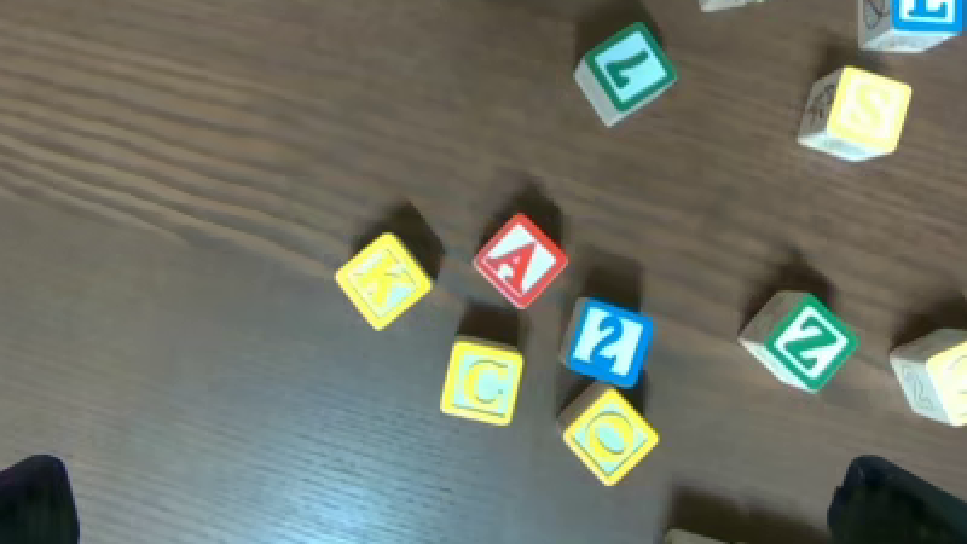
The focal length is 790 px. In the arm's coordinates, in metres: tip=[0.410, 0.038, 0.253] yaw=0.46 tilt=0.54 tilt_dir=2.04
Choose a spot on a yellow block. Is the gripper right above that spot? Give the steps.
Yellow block: at (610, 433)
Spot straight below the gripper: (445, 350)
Error right in the image ≈ 0.068 m
Error up in the image ≈ -0.032 m
Image right, in the arm's axes = (cos(yaw), sin(yaw)) = (cos(0.46), sin(0.46)) = (0.896, 0.444)
Image up, in the arm's axes = (-sin(yaw), cos(yaw)) = (-0.444, 0.896)
Move = error right × image right + error up × image up = 0.068 × (0.896, 0.444) + (-0.032) × (-0.444, 0.896) = (0.075, 0.002) m
New position = tip + move = (0.410, 0.038) + (0.075, 0.002) = (0.485, 0.040) m
Distance to move = √(0.075² + 0.002²) = 0.075 m
Lined up (within 0.02 m)? 0.075 ≥ 0.02, so no
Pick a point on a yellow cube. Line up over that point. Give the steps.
Yellow cube: at (383, 281)
Spot straight below the gripper: (445, 350)
Error right in the image ≈ -0.026 m
Error up in the image ≈ 0.031 m
Image right, in the arm's axes = (cos(yaw), sin(yaw)) = (cos(0.46), sin(0.46)) = (0.896, 0.444)
Image up, in the arm's axes = (-sin(yaw), cos(yaw)) = (-0.444, 0.896)
Move = error right × image right + error up × image up = -0.026 × (0.896, 0.444) + 0.031 × (-0.444, 0.896) = (-0.037, 0.016) m
New position = tip + move = (0.410, 0.038) + (-0.037, 0.016) = (0.373, 0.054) m
Distance to move = √((-0.037)² + 0.016²) = 0.040 m
Already lined up (within 0.02 m)? 0.040 ≥ 0.02, so no
